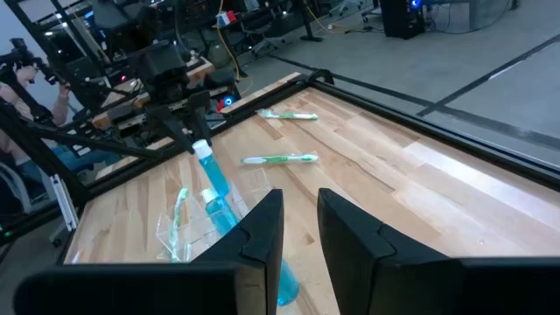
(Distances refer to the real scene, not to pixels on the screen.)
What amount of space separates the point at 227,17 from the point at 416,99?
9.470 feet

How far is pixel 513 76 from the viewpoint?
199.4cm

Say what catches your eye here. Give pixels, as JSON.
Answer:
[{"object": "person", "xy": [60, 108]}]

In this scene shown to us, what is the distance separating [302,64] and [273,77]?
453mm

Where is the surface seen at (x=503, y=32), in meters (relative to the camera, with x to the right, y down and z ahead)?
(2.055, -1.118, 2.574)

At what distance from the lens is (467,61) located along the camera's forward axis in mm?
2389

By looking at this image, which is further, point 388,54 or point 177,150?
point 388,54

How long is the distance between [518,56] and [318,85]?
7.411 ft

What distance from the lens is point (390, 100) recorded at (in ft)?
7.607

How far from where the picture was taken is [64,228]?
73.3 centimetres

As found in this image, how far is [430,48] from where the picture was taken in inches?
112.44

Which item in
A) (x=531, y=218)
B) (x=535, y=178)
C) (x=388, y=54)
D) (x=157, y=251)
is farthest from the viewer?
(x=388, y=54)

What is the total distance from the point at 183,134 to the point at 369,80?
2.646m

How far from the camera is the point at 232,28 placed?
14.460ft

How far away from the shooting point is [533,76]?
191.8 centimetres

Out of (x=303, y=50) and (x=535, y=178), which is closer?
(x=535, y=178)

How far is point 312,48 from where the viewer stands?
167.82 inches

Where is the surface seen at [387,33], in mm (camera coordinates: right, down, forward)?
(1348, -1512, 3522)
